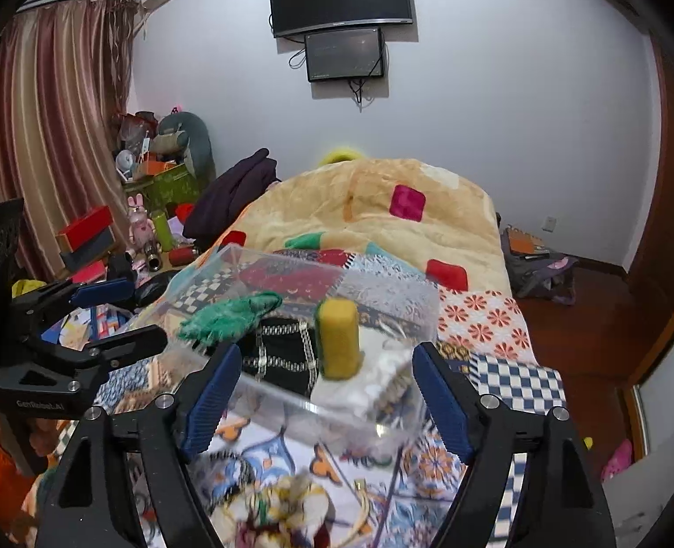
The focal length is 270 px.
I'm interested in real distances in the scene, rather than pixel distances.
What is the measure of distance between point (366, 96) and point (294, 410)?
145.7cm

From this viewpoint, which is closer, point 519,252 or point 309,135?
point 519,252

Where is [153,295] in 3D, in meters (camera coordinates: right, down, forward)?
(-0.529, 0.060, 0.659)

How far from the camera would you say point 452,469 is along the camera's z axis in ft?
0.569

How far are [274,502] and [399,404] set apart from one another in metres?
0.126

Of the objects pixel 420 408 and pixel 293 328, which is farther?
pixel 293 328

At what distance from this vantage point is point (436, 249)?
0.563 meters

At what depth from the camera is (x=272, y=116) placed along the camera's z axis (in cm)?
137.1

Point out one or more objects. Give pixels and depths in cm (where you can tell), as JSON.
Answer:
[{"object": "green knit glove", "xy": [227, 320], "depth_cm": 23.4}, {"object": "yellow blanket", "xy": [377, 215], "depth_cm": 64.5}, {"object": "clear plastic bin", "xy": [403, 289]}, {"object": "yellow-and-green sponge", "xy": [337, 343], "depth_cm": 19.8}, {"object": "white pouch", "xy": [368, 382], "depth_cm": 19.7}, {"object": "bag", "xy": [535, 259], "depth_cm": 105.2}]

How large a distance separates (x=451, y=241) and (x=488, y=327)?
0.263 metres

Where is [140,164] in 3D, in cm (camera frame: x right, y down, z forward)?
(-114.1, -64.9, 119.5)

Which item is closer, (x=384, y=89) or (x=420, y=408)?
(x=420, y=408)

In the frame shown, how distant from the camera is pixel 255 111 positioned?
1368mm

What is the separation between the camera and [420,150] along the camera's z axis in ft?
4.253

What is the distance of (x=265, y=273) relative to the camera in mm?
334

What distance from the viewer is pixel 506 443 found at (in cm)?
5.3

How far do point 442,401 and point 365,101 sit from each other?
1.480 m

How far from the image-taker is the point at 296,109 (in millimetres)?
1319
